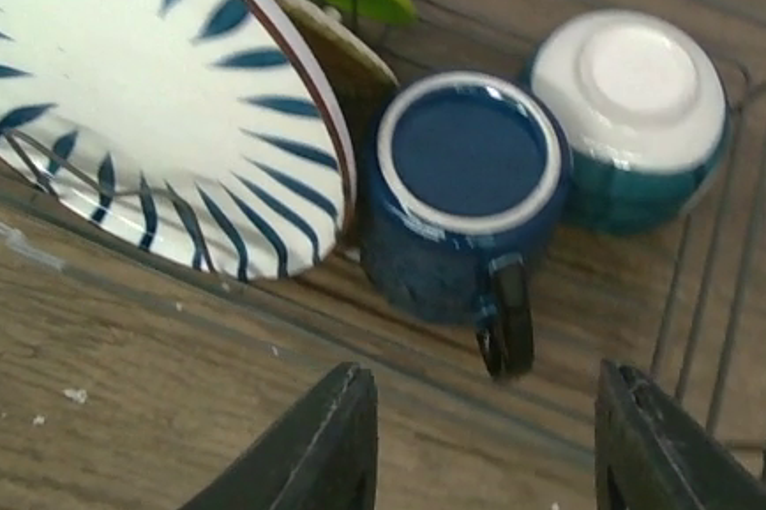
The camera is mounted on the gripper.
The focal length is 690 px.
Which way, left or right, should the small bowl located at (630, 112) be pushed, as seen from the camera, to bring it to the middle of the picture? Left.
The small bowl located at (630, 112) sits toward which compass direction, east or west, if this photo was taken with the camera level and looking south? West.
